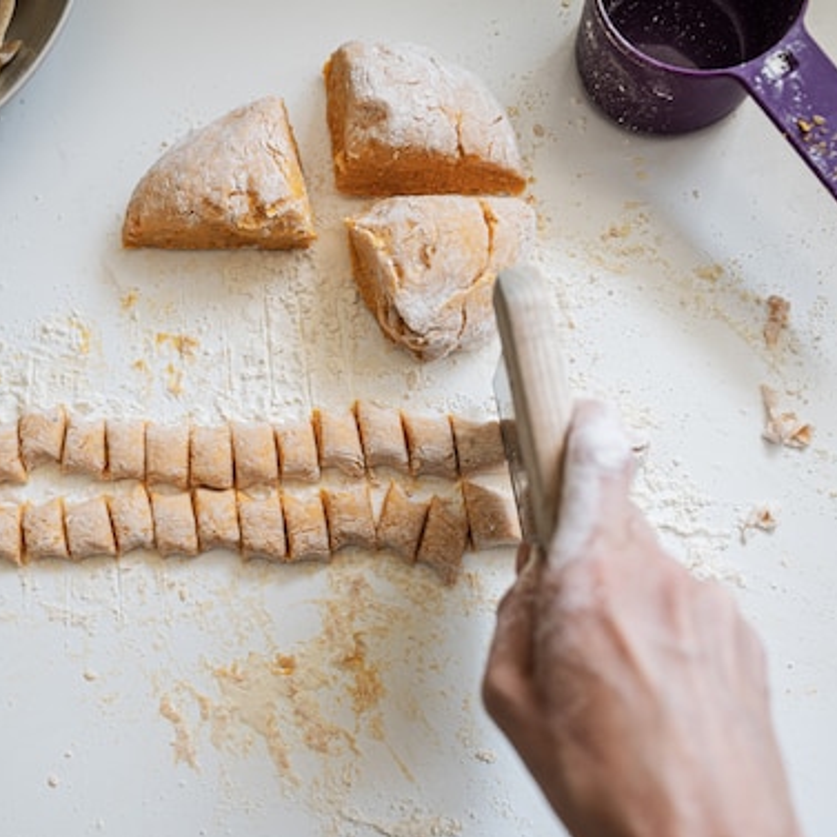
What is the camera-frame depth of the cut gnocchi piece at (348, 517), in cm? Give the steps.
Edge pixels: (348, 483), (360, 549)
True size parallel to the image plane ≈ 2.8 cm
Size in the image = √((360 - 348)² + (549 - 483)²) = 67 px
Focal length ≈ 1340 px
Distance = focal length × true size / size in the image = 1340 × 2.8 / 67 = 56.0 cm
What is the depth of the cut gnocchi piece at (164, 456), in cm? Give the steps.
Edge pixels: (166, 425), (166, 485)
True size parallel to the image plane ≈ 2.5 cm
Size in the image = 485 - 425 = 60 px
Distance = focal length × true size / size in the image = 1340 × 2.5 / 60 = 55.8 cm
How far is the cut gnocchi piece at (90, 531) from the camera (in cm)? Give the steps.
Edge pixels: (85, 499), (93, 557)
True size parallel to the image plane ≈ 2.4 cm
Size in the image = √((93 - 85)² + (557 - 499)²) = 59 px
Distance = focal length × true size / size in the image = 1340 × 2.4 / 59 = 54.5 cm
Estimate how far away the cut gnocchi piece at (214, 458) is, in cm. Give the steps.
Edge pixels: (211, 426), (211, 488)
True size parallel to the image plane ≈ 2.6 cm
Size in the image = 488 - 426 = 62 px
Distance = focal length × true size / size in the image = 1340 × 2.6 / 62 = 56.2 cm
